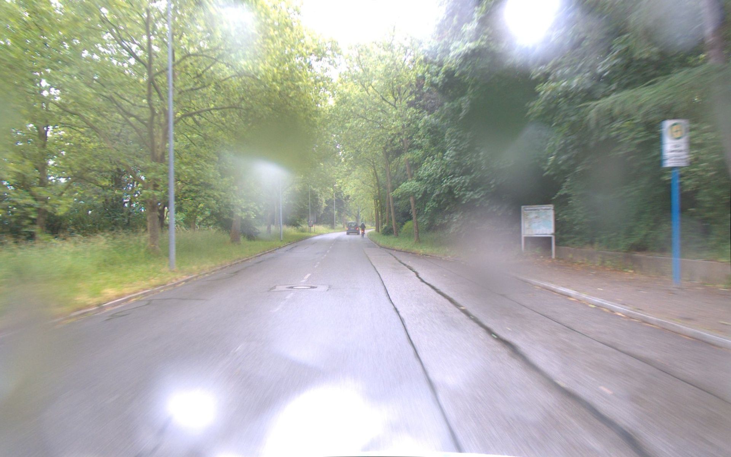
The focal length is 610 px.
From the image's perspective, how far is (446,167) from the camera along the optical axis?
26167 mm

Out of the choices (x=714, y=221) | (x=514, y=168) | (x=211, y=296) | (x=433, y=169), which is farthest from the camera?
(x=433, y=169)

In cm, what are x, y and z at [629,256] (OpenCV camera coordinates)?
(709, 83, 1688)

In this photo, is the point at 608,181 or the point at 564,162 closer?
the point at 608,181

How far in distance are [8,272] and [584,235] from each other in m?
17.2

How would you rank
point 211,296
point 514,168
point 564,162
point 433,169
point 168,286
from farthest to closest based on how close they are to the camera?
point 433,169
point 514,168
point 564,162
point 168,286
point 211,296

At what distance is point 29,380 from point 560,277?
12820mm

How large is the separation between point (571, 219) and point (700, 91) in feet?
33.6

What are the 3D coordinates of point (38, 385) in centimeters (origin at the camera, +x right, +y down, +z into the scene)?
(-328, 151, 606)

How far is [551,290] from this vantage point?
14.2 metres

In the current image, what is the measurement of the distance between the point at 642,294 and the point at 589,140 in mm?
5994

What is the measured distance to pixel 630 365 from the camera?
674 centimetres

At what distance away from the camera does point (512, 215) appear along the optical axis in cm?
2500

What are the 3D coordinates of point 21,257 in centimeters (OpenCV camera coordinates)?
(-866, 77, 1522)

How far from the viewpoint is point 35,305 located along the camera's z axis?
1086cm

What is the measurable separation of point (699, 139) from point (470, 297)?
6.11m

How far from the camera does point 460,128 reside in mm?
28214

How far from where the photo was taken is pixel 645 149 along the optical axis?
1489 cm

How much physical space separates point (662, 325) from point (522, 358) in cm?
315

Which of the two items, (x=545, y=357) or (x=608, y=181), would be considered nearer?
(x=545, y=357)

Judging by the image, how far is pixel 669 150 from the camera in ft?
40.9

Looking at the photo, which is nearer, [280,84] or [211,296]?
[211,296]

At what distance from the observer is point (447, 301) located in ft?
42.0
